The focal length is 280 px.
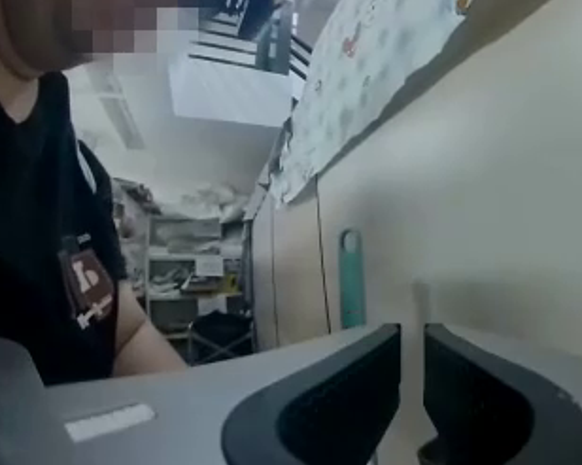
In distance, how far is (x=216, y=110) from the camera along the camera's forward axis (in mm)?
2631

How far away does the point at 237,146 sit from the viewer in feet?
9.990

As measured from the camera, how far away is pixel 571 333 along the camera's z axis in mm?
137

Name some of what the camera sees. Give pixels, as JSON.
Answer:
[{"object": "teal grip", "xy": [350, 275]}]

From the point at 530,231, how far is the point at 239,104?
2884mm

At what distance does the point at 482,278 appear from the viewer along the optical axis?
0.733 feet

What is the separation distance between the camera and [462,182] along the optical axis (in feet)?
0.799

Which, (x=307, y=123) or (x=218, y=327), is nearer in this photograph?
(x=307, y=123)

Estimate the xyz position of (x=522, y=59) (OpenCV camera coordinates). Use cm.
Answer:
(18.3, -14.7, 15.5)

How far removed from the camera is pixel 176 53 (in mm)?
2093

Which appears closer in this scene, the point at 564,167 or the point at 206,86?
the point at 564,167

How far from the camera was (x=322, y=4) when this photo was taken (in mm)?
3834

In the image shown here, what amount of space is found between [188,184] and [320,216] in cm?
304.9

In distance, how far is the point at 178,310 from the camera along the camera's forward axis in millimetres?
3316

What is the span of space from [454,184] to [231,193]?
341.7cm

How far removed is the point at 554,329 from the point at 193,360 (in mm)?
2681

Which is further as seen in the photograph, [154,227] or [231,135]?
[154,227]

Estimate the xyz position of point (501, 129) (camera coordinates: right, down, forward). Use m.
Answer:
(0.177, -0.089, 0.188)
